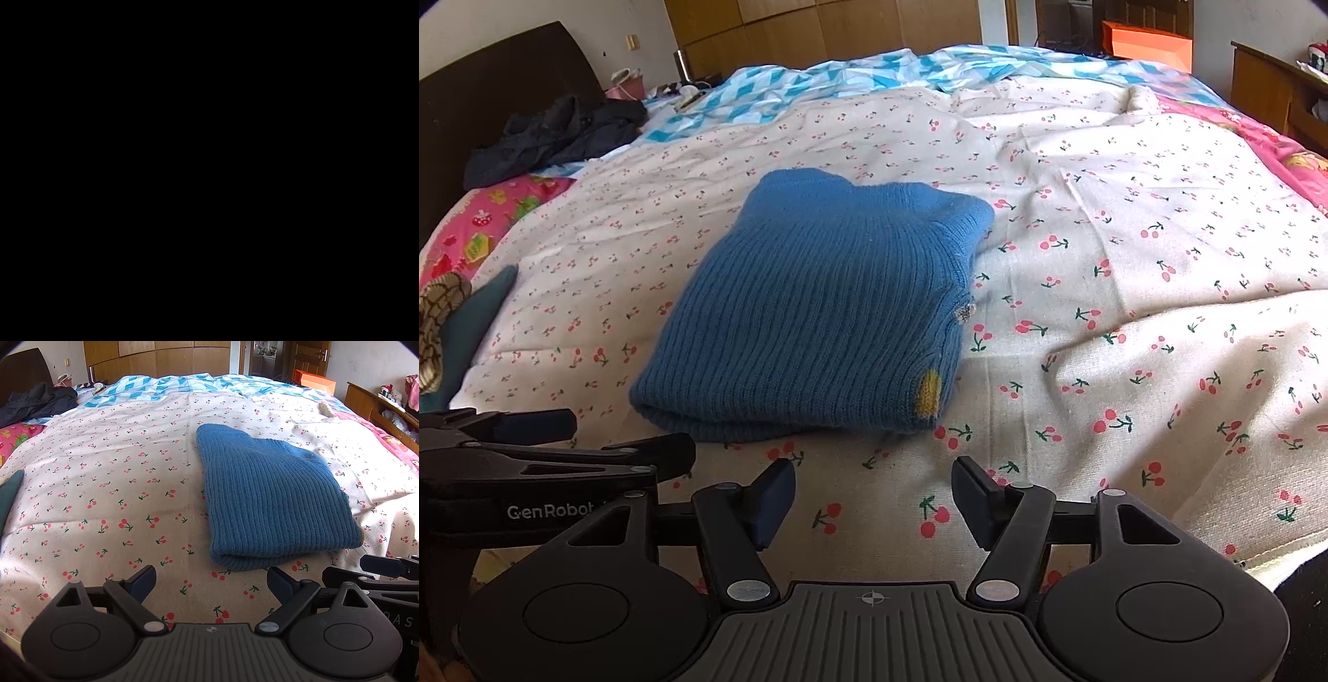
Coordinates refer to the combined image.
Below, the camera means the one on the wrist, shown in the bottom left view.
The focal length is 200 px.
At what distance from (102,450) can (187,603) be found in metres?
0.343

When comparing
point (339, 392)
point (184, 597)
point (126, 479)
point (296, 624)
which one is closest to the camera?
point (296, 624)

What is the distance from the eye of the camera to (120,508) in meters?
0.226

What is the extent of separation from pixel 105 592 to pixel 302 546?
0.516ft

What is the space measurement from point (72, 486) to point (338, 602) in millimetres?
353

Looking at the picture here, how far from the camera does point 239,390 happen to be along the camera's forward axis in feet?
2.261

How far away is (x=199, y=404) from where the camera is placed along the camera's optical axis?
1.523 feet

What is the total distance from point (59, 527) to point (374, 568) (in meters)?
0.378

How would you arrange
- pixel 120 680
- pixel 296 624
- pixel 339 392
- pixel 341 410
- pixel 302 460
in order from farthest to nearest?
pixel 339 392 → pixel 341 410 → pixel 302 460 → pixel 296 624 → pixel 120 680

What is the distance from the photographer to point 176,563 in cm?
18.1

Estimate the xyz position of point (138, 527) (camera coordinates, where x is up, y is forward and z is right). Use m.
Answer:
(-0.005, 0.211, -0.082)

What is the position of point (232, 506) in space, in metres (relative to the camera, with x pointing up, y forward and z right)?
(0.016, 0.179, 0.020)

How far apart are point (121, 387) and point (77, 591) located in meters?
1.206

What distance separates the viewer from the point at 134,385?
0.829 m

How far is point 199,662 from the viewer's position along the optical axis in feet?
0.145

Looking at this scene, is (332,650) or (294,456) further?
(294,456)

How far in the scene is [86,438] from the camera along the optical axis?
364mm

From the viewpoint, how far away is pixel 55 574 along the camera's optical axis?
0.496 feet

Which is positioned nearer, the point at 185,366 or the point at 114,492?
the point at 114,492

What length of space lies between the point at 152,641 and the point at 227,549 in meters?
0.112

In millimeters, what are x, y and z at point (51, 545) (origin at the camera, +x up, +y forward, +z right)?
(-28, 177, -194)

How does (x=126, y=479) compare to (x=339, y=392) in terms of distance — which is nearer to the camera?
(x=126, y=479)

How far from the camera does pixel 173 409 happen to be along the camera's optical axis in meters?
0.449
